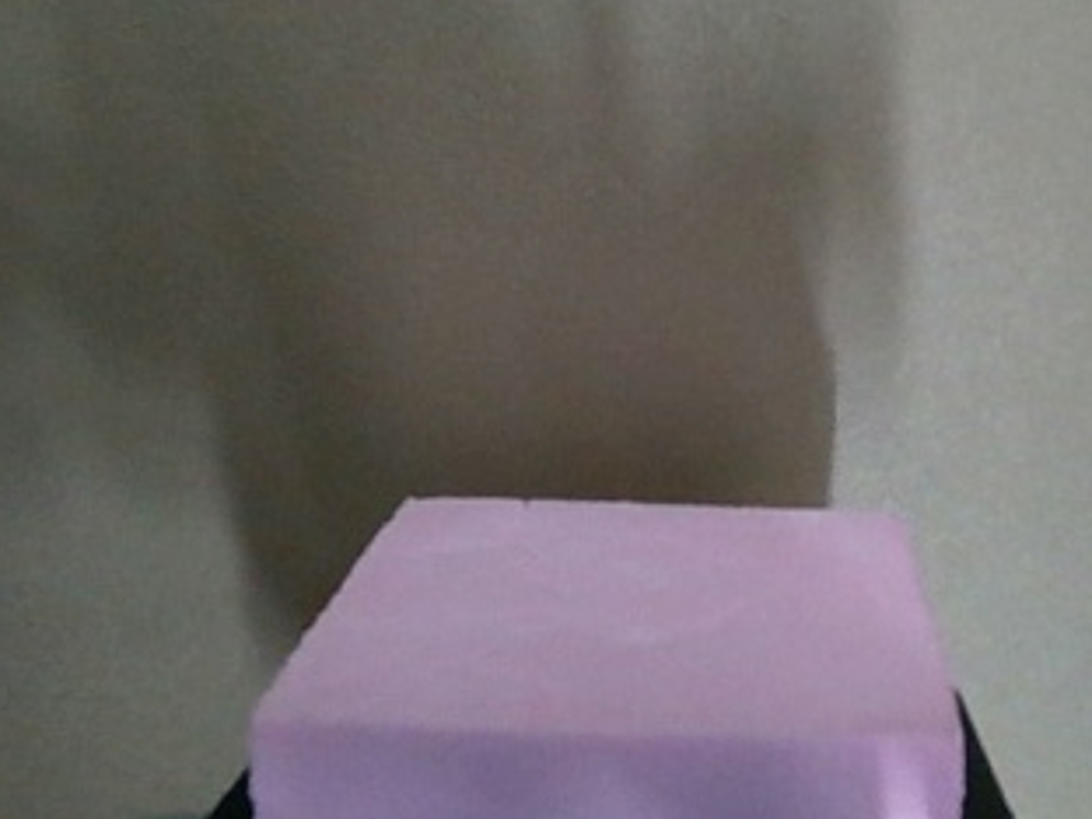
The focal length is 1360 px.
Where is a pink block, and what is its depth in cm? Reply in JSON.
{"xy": [607, 771], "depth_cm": 11.6}
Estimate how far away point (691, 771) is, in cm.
11.6
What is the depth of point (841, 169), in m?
0.180
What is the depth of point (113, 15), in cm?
16.3
